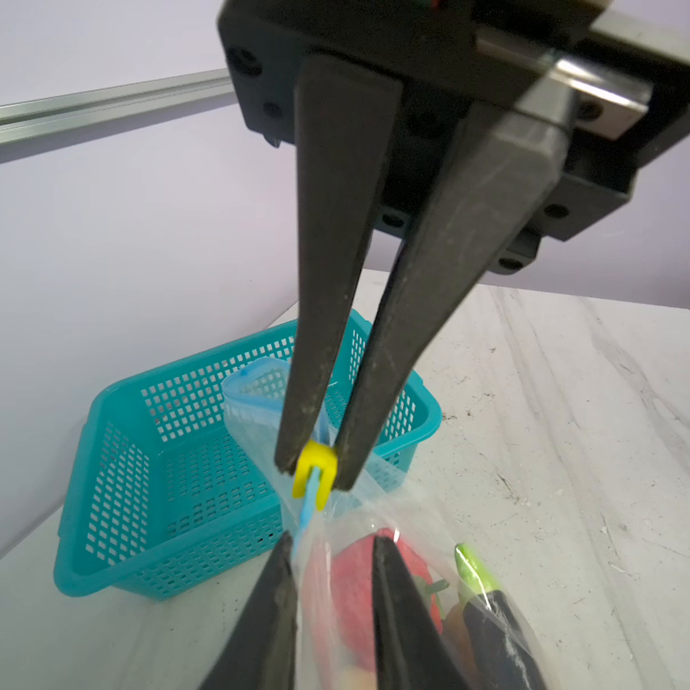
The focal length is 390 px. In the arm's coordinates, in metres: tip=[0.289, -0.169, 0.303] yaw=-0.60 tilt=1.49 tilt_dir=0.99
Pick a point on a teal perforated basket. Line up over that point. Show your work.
Teal perforated basket: at (169, 516)
Spot straight below the gripper: (334, 564)
Gap right in the image ≈ -0.243 m
Gap up in the image ≈ 0.235 m
Image right, in the arm's axes = (cos(yaw), sin(yaw)) = (cos(-0.60), sin(-0.60)) = (0.825, -0.565)
Image up, in the arm's axes = (-sin(yaw), cos(yaw)) = (0.565, 0.825)
Move = gap right * image right + gap up * image up = -0.243 * (0.825, -0.565) + 0.235 * (0.565, 0.825) = (-0.068, 0.331) m
New position = tip + move = (0.289, -0.169) + (-0.068, 0.331) = (0.221, 0.162) m
Length of the move = sqrt((-0.068)^2 + 0.331^2) = 0.338 m
Lined up before moving (within 0.02 m)? 0.338 >= 0.02, so no
